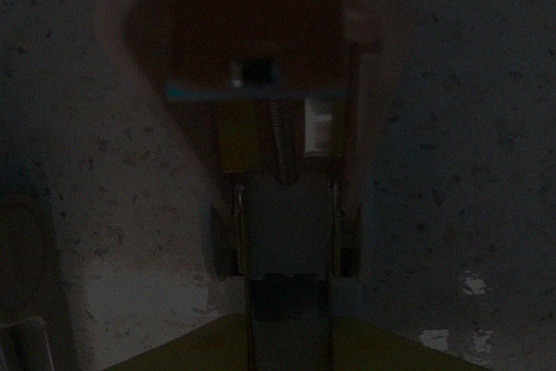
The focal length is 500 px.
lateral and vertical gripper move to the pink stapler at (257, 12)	0.4 cm left, then 6.4 cm up.
